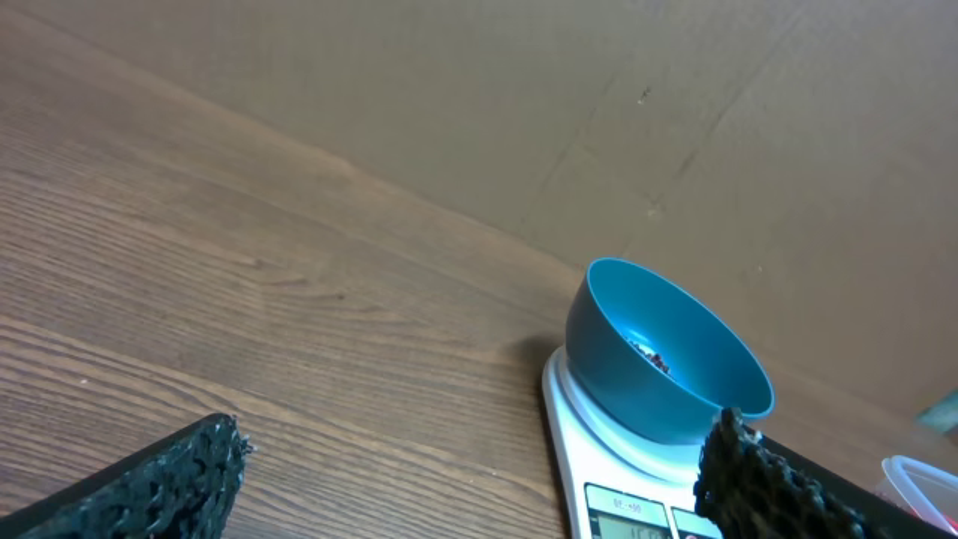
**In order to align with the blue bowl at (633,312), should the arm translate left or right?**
Right.

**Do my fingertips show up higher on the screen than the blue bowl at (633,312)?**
No.

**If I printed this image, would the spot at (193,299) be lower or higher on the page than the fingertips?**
Higher.

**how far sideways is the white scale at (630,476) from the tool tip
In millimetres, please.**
Right by 105 millimetres.

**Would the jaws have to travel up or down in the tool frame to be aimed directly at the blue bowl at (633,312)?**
Down.

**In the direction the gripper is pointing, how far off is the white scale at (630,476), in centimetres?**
17.1 centimetres.

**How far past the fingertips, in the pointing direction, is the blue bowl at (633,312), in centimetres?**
32.1 centimetres.

